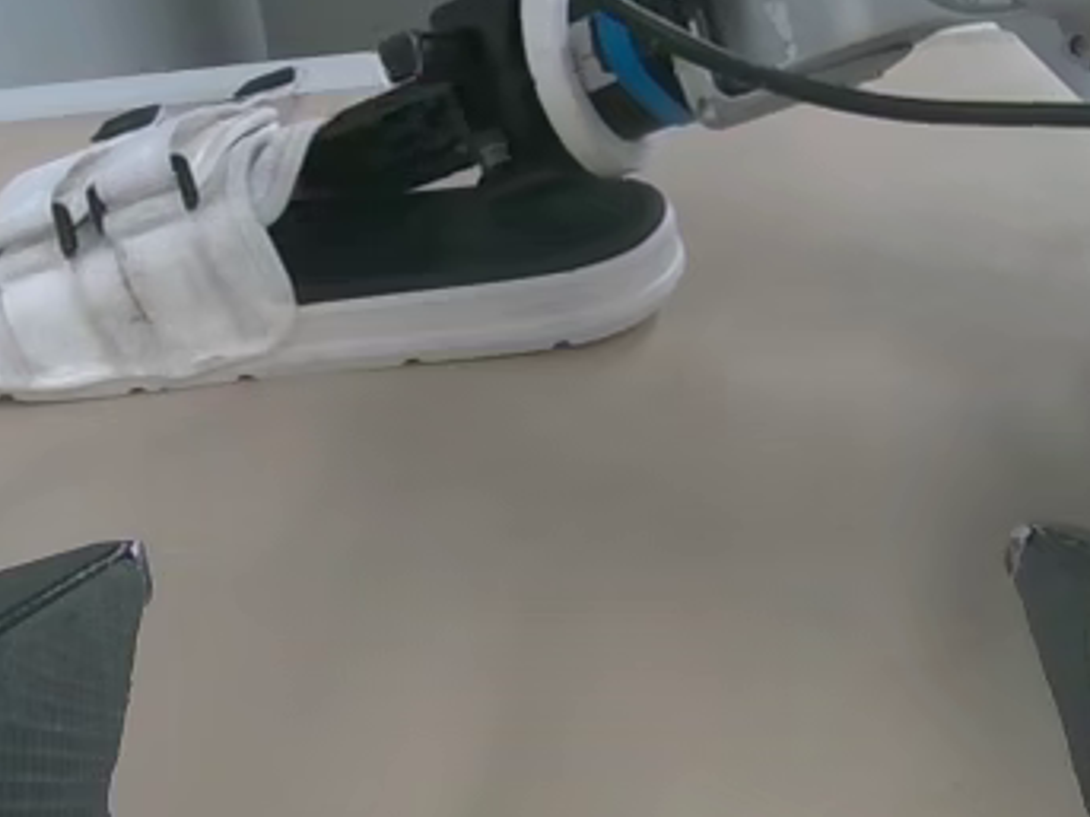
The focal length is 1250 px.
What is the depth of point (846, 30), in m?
0.297
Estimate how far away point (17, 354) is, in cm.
35.9
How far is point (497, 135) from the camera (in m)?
0.355
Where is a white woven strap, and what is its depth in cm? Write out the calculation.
Location: (131, 271)
Edges: (116, 142), (156, 380)
Span in pixels = sqrt((156 - 116)^2 + (380 - 142)^2) = 241 px
Real span ≈ 6.7 cm
Distance = focal length * real span / span in pixels = 1250 * 6.7 / 241 = 34.8 cm
